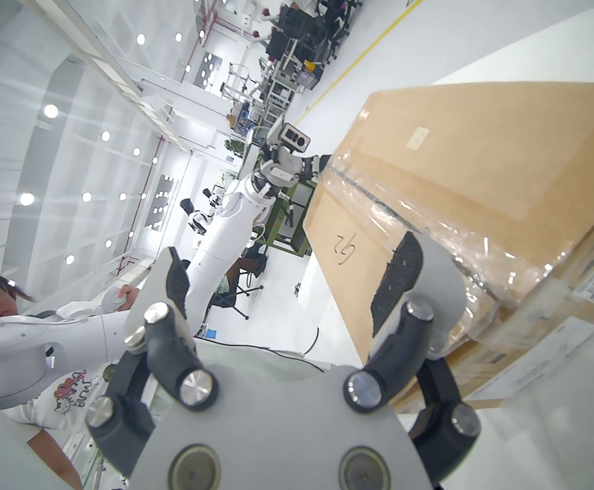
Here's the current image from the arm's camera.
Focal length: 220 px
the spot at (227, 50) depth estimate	548.3 centimetres
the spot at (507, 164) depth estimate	12.6 centimetres
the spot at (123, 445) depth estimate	5.2 centimetres
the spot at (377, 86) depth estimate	185.0 centimetres
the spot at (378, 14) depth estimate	225.9 centimetres
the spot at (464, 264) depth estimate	13.2 centimetres
